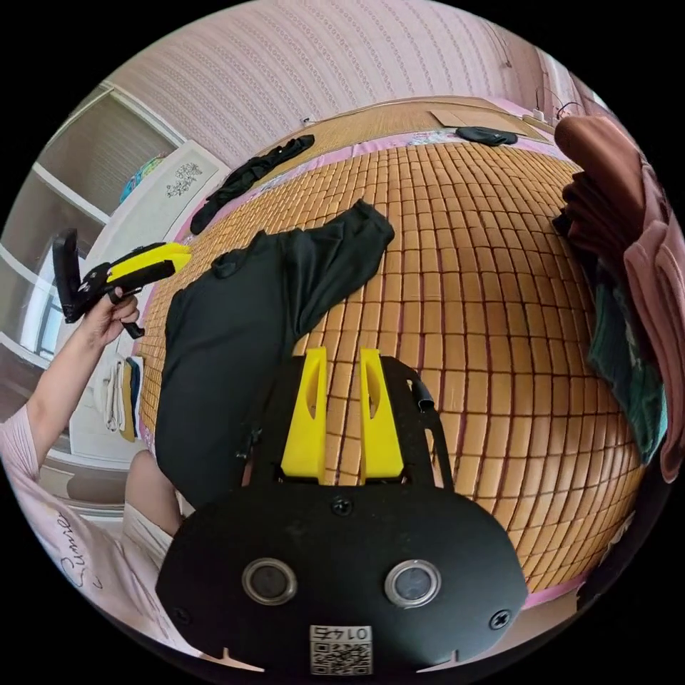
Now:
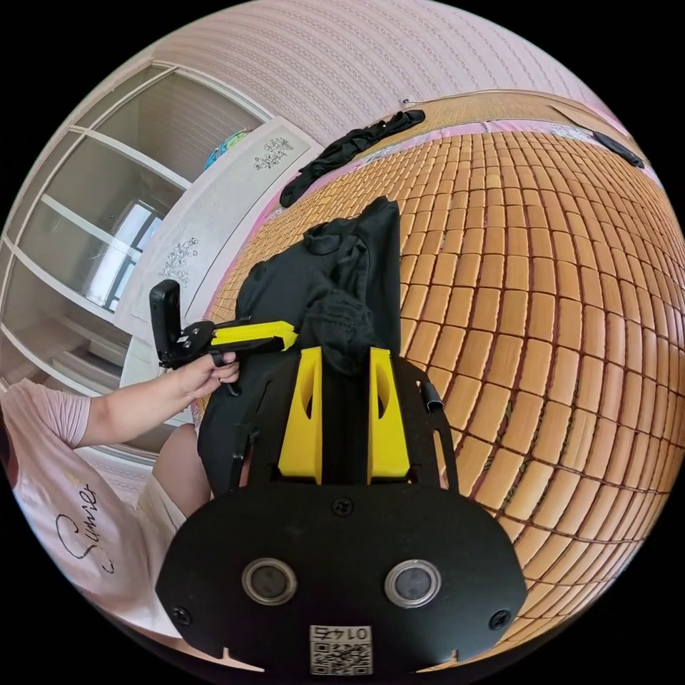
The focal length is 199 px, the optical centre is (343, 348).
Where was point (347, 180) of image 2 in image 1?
[244, 210]
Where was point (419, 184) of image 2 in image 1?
[288, 216]
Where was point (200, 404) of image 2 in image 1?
[149, 423]
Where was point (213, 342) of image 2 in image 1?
moved
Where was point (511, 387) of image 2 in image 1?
[323, 330]
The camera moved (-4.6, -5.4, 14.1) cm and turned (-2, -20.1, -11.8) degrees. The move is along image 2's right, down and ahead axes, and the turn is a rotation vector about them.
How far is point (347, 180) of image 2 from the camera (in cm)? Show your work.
Match in image 1: (244, 210)
Lens distortion: too large to triangulate
Estimated depth ≈ 45.4 cm
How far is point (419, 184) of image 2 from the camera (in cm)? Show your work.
Match in image 1: (288, 216)
Lens distortion: too large to triangulate
Estimated depth ≈ 24.5 cm
